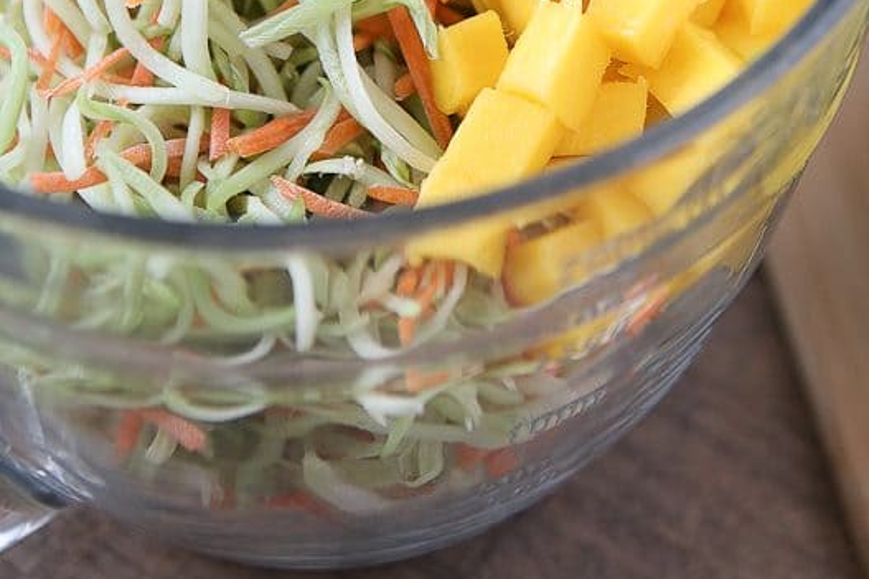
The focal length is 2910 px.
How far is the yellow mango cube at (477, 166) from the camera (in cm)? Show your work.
Edges: (523, 95), (447, 259)
Actual size ≈ 2.4 cm
Size in the image = √((523 - 447)² + (259 - 95)²) = 181 px
Distance = focal length · actual size / size in the image = 2910 · 2.4 / 181 = 38.6 cm
